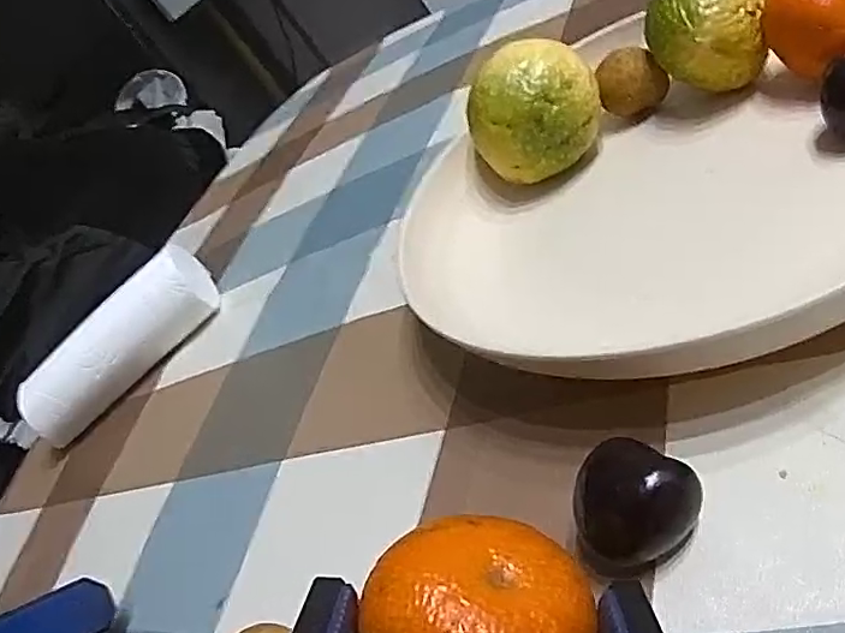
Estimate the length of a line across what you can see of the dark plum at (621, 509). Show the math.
Actual size ≈ 2.5 cm
Endpoints: (574, 486), (687, 542)
Size in pixels = √((687 - 574)² + (542 - 486)²) = 126 px
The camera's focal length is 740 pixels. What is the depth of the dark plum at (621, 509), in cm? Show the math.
Depth = focal length × actual size / size in pixels = 740 × 2.5 / 126 = 14.7 cm
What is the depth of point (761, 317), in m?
0.134
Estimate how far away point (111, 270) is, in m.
0.651
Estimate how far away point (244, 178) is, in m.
0.523
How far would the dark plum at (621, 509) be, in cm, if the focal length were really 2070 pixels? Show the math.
Depth = focal length × actual size / size in pixels = 2070 × 2.5 / 126 = 41.1 cm
